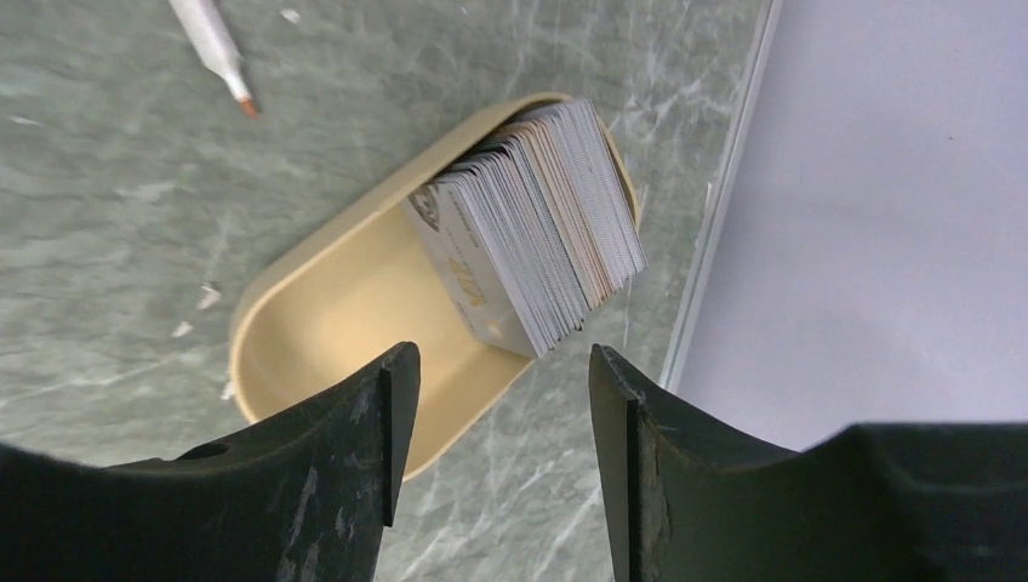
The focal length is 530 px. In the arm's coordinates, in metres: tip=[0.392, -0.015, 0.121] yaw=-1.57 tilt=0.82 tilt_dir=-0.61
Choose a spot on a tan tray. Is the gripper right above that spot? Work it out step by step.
Tan tray: at (348, 297)
Spot straight below the gripper: (384, 281)
Gap right in the image: about -0.017 m
Gap up in the image: about -0.006 m
Image right, in the arm's axes = (cos(yaw), sin(yaw)) = (cos(-1.57), sin(-1.57)) = (0.001, -1.000)
Image up, in the arm's axes = (-sin(yaw), cos(yaw)) = (1.000, 0.001)
Move = gap right * image right + gap up * image up = -0.017 * (0.001, -1.000) + (-0.006) * (1.000, 0.001) = (-0.006, 0.017) m
Target = tip + move = (0.392, -0.015) + (-0.006, 0.017) = (0.386, 0.002) m
Distance to move = sqrt((-0.006)^2 + 0.017^2) = 0.018 m
Lined up (within 0.02 m)? 0.018 < 0.02, so yes
